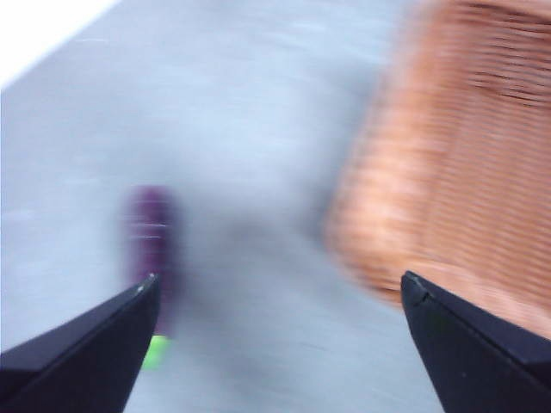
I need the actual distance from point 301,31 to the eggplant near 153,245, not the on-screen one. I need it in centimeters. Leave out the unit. 31.0
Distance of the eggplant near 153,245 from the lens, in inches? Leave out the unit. 14.0
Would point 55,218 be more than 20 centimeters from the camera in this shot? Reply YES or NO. YES
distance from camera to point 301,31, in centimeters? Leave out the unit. 47.6
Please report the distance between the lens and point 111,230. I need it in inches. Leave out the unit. 16.3
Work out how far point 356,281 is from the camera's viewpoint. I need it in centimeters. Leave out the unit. 34.8
